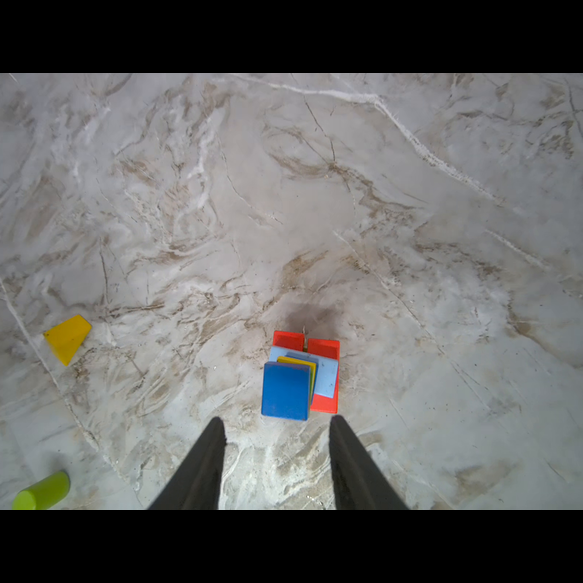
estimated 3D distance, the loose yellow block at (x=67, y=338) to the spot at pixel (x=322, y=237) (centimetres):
33.5
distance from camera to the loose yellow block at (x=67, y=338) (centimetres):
29.0
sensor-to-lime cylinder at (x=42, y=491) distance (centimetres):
25.5
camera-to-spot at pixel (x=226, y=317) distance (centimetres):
29.2
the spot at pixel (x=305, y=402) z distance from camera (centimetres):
15.2
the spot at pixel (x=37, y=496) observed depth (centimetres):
24.9
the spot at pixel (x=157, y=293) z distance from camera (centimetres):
30.7
